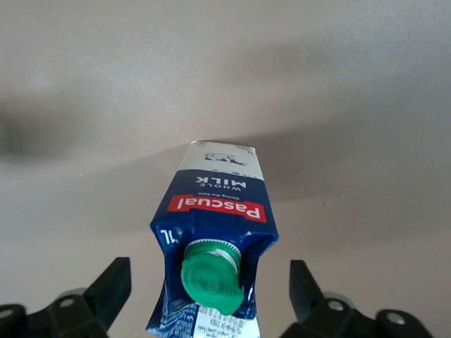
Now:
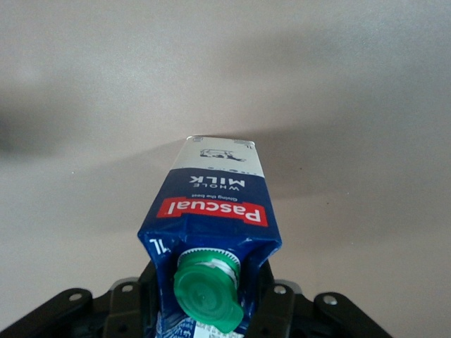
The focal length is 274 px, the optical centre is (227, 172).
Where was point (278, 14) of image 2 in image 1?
[275, 27]
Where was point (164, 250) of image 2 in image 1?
[173, 240]
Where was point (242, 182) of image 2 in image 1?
[244, 183]
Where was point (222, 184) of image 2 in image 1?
[225, 184]
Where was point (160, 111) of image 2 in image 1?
[164, 117]
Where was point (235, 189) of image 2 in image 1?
[237, 190]
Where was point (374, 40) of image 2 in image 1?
[365, 51]
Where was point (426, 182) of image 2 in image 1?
[418, 185]
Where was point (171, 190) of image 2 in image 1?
[179, 188]
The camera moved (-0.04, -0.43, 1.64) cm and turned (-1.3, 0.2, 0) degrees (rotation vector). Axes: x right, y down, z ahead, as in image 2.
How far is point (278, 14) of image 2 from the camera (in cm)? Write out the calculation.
In image 1: (275, 27)
Lens distortion: small
With the camera's turn undone = (275, 27) rotated by (1.3, -0.2, 0) degrees = (275, 19)
Disparity in y = 19 - 14 = 5 px, too small to triangulate
Depth by eye ≈ 26.1 cm
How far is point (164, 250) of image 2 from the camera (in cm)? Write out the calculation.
In image 1: (173, 240)
Lens distortion: small
With the camera's turn undone = (173, 240) rotated by (1.3, -0.2, 0) degrees = (172, 233)
Disparity in y = 233 - 250 = -17 px
Pixels from centre = 233 - 172 = 61 px
Depth = (focal length * move down - pixels from centre * move ahead) / disparity = (274 * (-0.43) - 61 * 1.64) / (-17) = (-117.82 - 100.04) / (-17) = -217.86 / (-17) = 12.8 cm
